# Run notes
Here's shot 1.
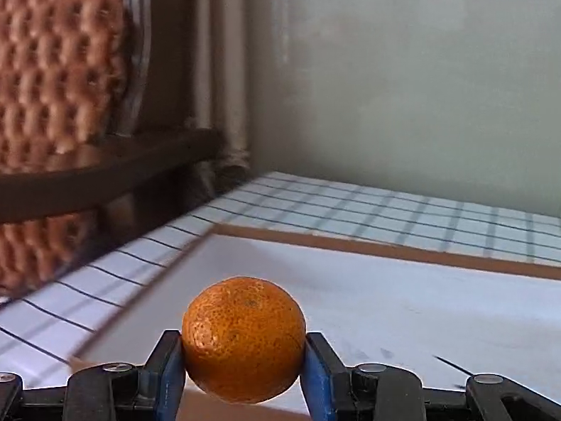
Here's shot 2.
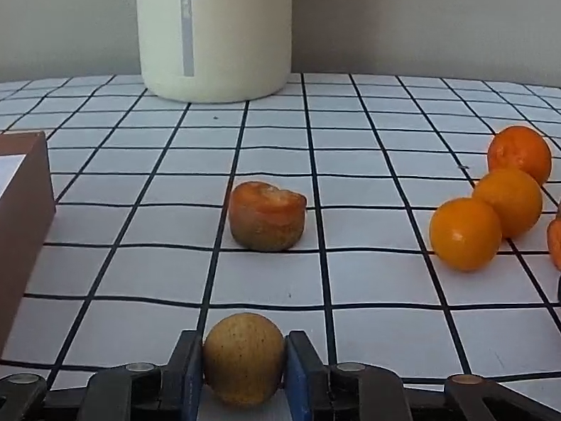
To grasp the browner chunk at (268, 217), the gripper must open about 34 millimetres.
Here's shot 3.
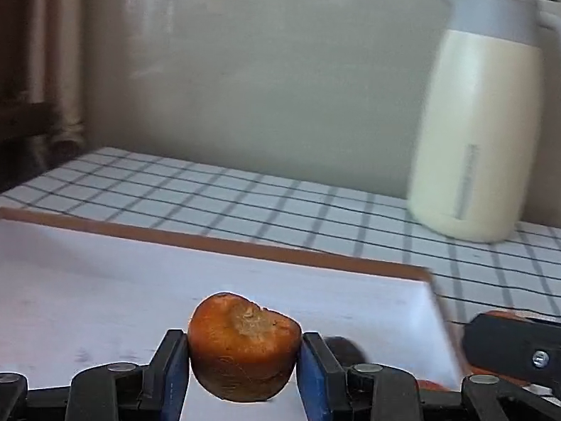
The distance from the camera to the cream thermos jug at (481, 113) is 488 millimetres.
